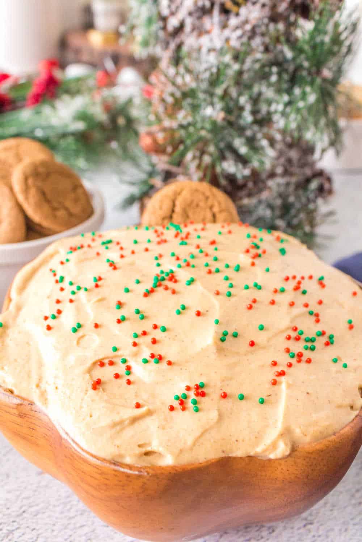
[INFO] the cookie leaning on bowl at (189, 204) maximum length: 4.7 cm
